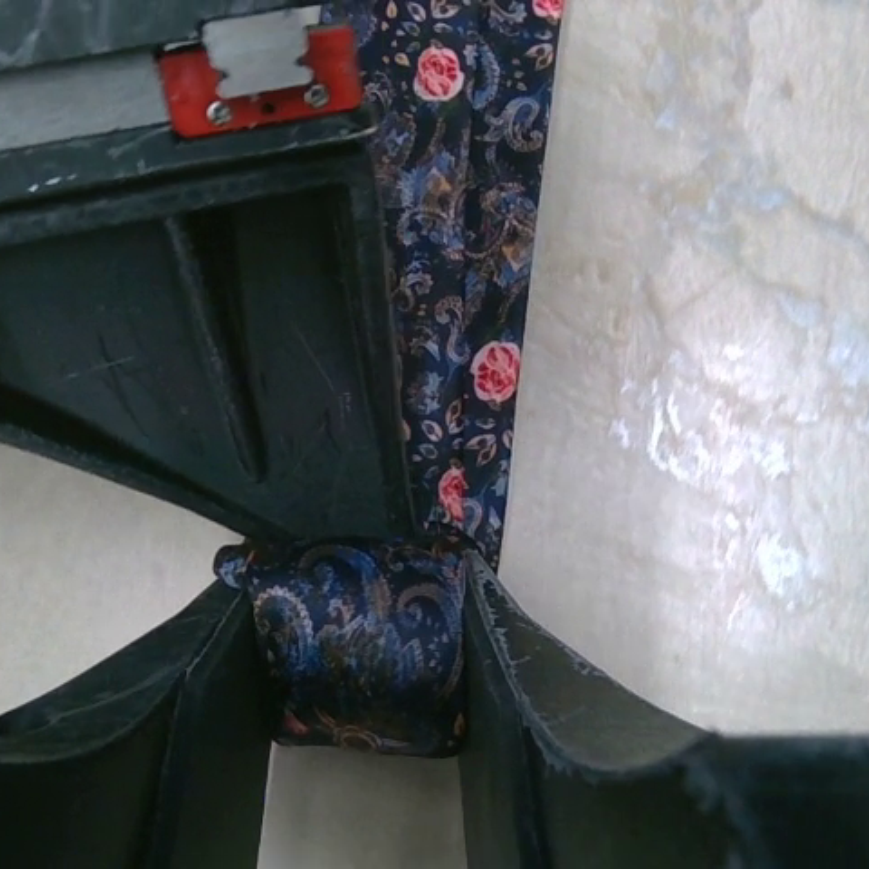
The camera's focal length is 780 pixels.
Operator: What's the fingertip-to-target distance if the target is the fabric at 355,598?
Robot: Approx. 0.024 m
